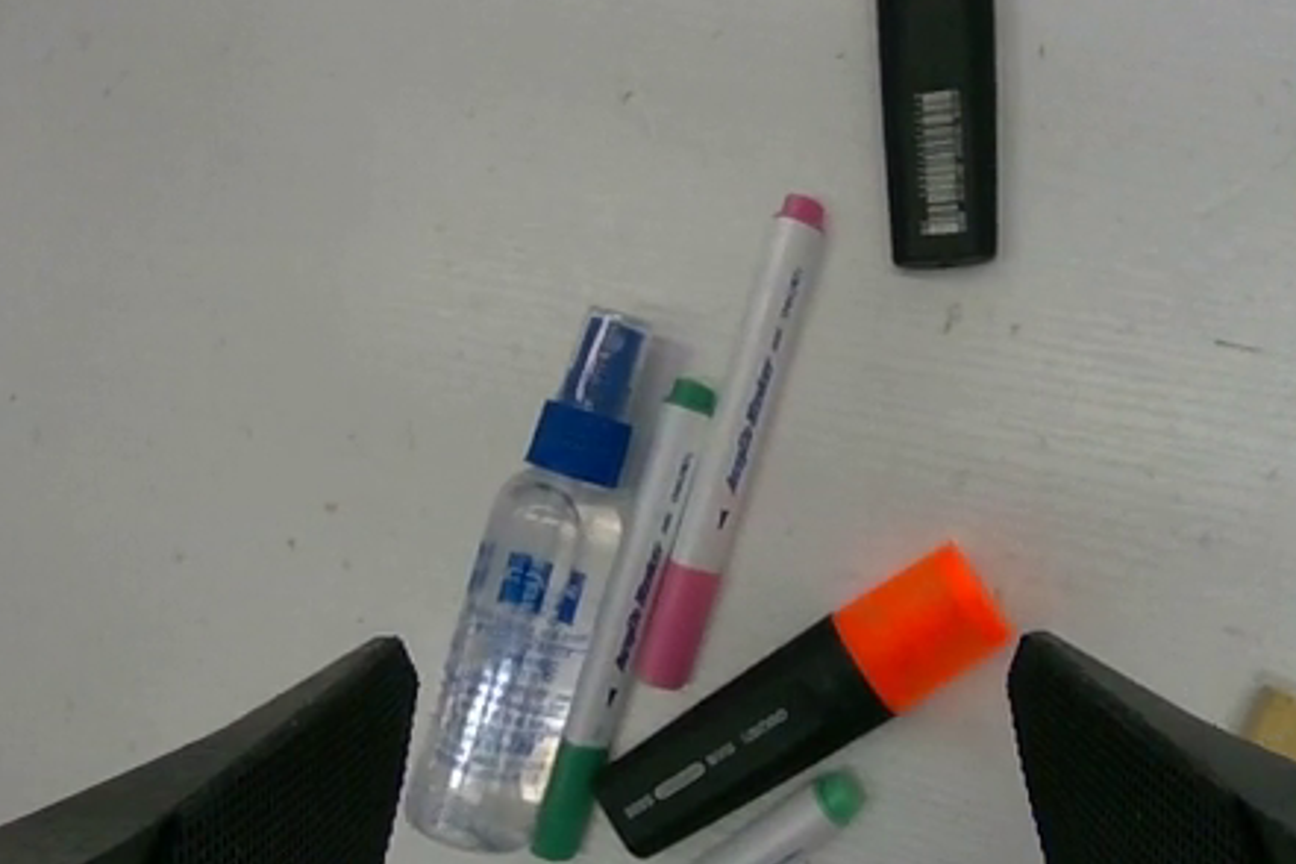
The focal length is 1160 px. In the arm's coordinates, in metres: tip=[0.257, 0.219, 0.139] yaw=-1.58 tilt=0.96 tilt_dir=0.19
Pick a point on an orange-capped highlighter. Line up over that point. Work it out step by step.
Orange-capped highlighter: at (924, 627)
Where the gripper would land: (860, 606)
Error right in the picture ≈ 0.014 m
Error up in the picture ≈ -0.005 m
Picture right, in the arm's axes = (cos(yaw), sin(yaw)) = (cos(-1.58), sin(-1.58)) = (-0.009, -1.000)
Picture up, in the arm's axes = (-sin(yaw), cos(yaw)) = (1.000, -0.009)
Move = error right × picture right + error up × picture up = 0.014 × (-0.009, -1.000) + (-0.005) × (1.000, -0.009) = (-0.005, -0.014) m
Goal = tip + move = (0.257, 0.219) + (-0.005, -0.014) = (0.252, 0.205) m
Length of the move = √((-0.005)² + (-0.014)²) = 0.015 m
Lined up already (within 0.02 m)? 0.015 < 0.02, so yes
